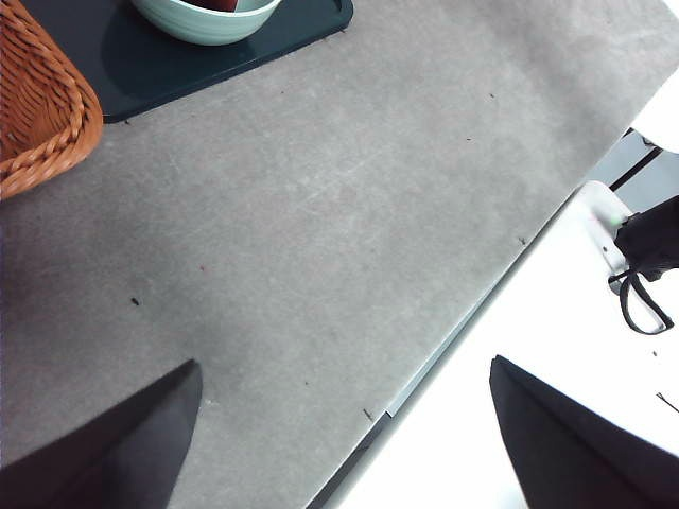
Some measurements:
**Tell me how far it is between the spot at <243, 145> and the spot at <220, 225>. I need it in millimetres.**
~67 mm

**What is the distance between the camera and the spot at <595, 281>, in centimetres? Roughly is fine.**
I'd estimate 45 cm.

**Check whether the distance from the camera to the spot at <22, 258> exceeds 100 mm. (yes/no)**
yes

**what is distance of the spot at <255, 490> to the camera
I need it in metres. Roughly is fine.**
Estimated at 0.27 m.

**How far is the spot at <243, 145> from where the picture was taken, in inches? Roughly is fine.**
I'd say 14 in.

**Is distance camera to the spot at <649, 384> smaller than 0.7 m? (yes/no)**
yes

